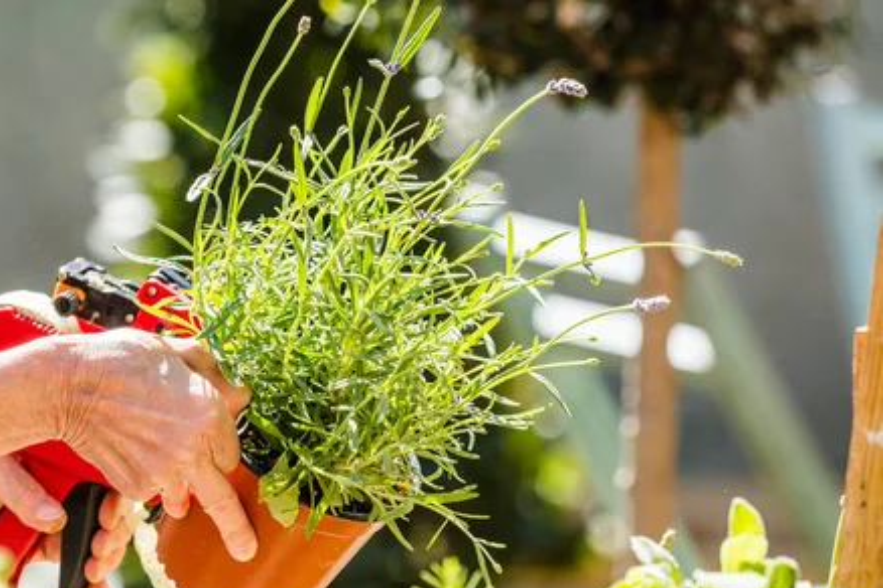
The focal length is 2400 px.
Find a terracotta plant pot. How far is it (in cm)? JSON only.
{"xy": [271, 564], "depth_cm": 129.4}
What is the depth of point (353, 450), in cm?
121.7
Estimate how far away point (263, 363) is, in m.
1.264
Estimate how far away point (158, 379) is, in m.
1.272
